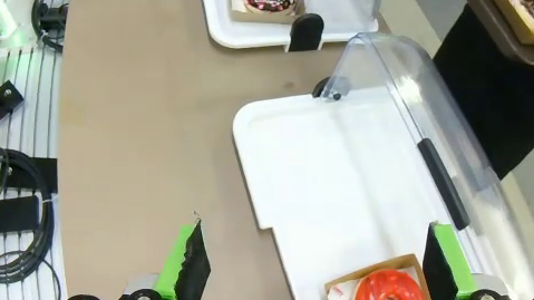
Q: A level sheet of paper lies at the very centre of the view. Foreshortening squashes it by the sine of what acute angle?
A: 61°.
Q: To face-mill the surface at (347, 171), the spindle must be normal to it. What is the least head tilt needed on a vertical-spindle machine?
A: 1°.
